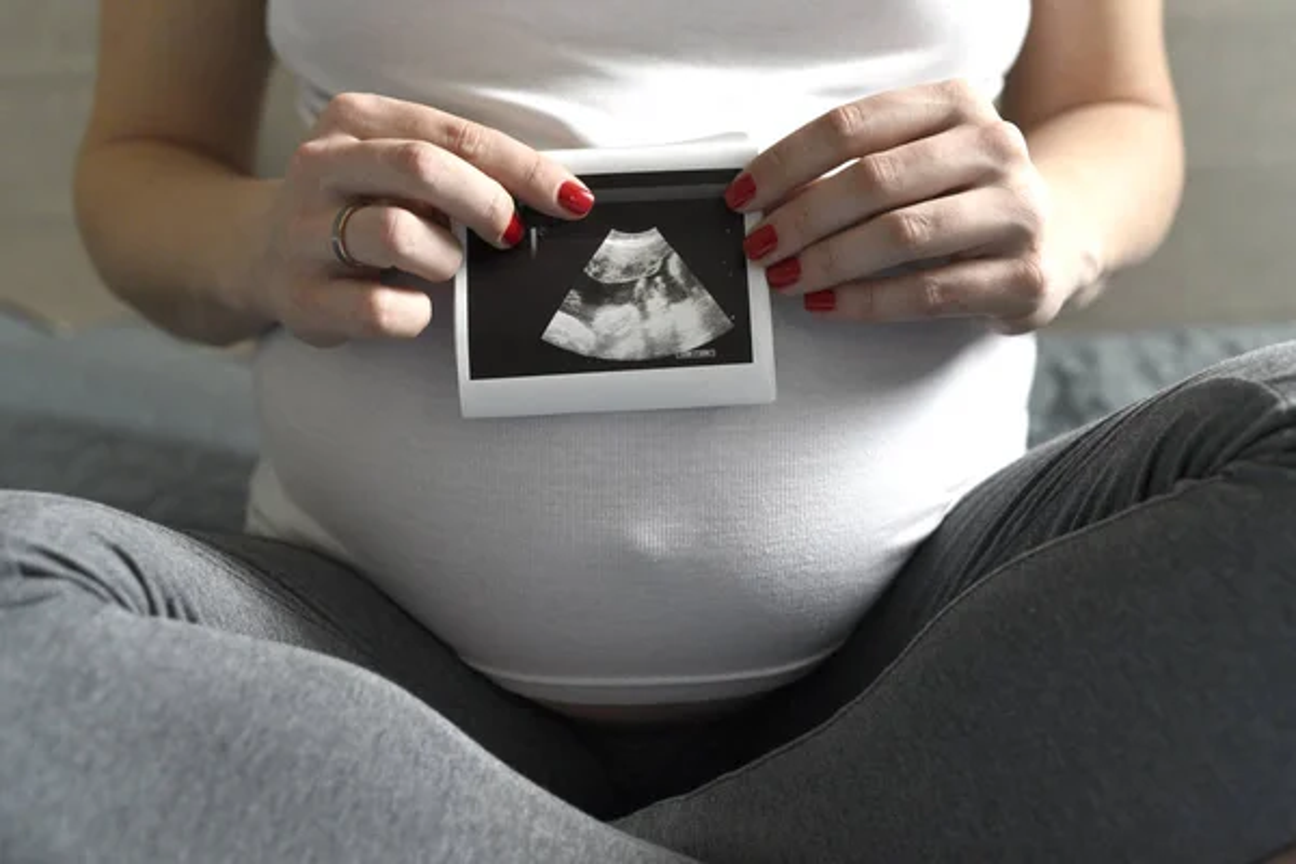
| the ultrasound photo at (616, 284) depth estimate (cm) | 78 |
